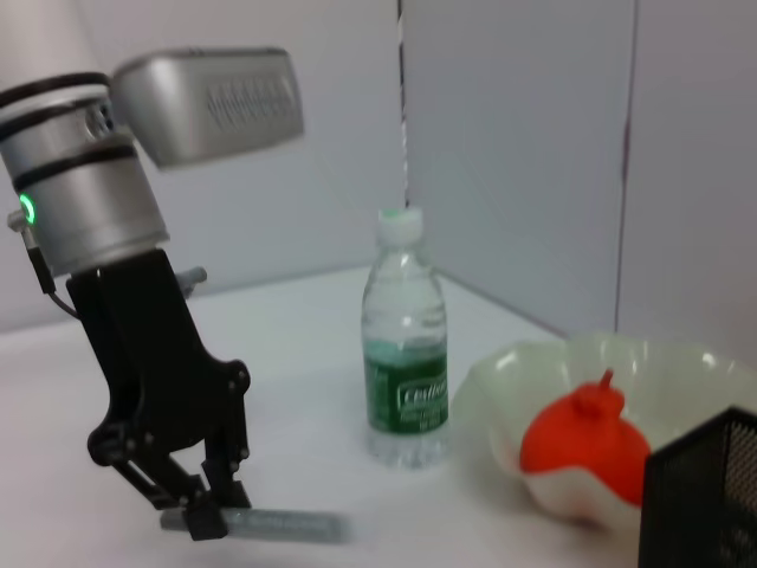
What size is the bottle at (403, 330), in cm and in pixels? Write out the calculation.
Actual size ~ 18.1 cm
Edges: (402, 211), (406, 468)
Apparent size = sqrt((406 - 402)**2 + (468 - 211)**2) = 257 px
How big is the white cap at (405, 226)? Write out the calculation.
Actual size ~ 2.8 cm
Edges: (379, 226), (422, 226)
Apparent size = 422 - 379 = 43 px
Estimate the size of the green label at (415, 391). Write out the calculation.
Actual size ~ 5.5 cm
Edges: (367, 391), (446, 391)
Apparent size = 446 - 367 = 79 px
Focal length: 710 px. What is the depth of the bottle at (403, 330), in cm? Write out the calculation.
Distance from the camera = focal length * actual size / apparent size = 710 * 18.1 / 257 = 50.0 cm
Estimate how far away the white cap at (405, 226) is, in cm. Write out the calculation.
Distance from the camera = focal length * actual size / apparent size = 710 * 2.8 / 43 = 46.2 cm
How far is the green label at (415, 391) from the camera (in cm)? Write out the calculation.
Distance from the camera = focal length * actual size / apparent size = 710 * 5.5 / 79 = 49.4 cm
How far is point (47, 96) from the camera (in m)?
0.29
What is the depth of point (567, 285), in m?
0.69
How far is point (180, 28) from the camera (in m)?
0.79
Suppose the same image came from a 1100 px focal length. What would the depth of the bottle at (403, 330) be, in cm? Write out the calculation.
Distance from the camera = focal length * actual size / apparent size = 1100 * 18.1 / 257 = 77.5 cm
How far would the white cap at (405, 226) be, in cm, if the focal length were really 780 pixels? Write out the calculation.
Distance from the camera = focal length * actual size / apparent size = 780 * 2.8 / 43 = 50.8 cm
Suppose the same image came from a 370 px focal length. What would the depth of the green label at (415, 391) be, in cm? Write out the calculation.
Distance from the camera = focal length * actual size / apparent size = 370 * 5.5 / 79 = 25.8 cm
